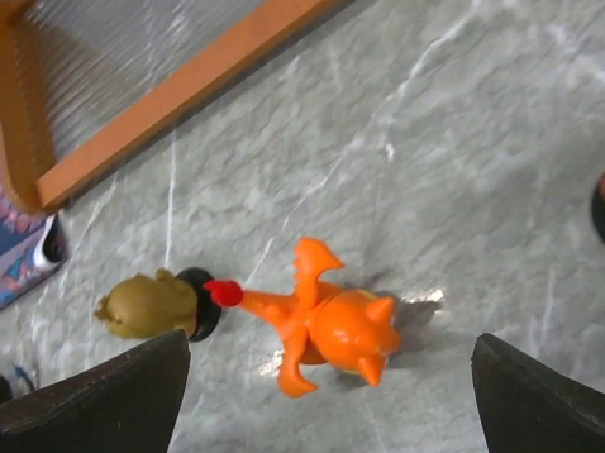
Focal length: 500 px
- forward gap from the jaw tips along the gripper's pointing direction to the orange creature at (338, 327): 0.046m.
- sideways offset of the orange creature at (338, 327) from fingertips: Right by 0.003m.
